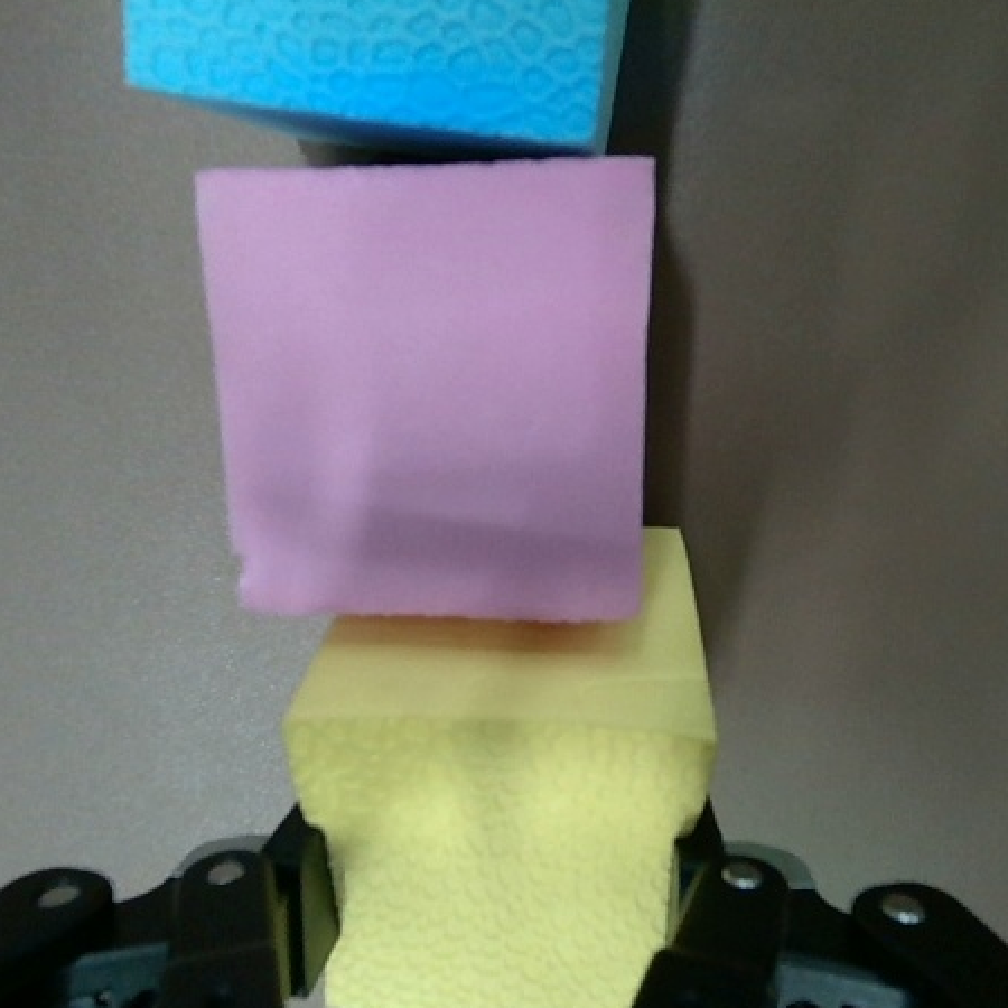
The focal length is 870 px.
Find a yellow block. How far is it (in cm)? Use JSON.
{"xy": [502, 778], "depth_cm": 12.0}
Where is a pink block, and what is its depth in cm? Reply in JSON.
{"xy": [428, 328], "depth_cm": 11.5}
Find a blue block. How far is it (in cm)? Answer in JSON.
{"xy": [372, 48], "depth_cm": 10.4}
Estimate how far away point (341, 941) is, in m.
0.131
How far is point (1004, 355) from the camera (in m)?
0.181
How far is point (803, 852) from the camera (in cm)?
21.7
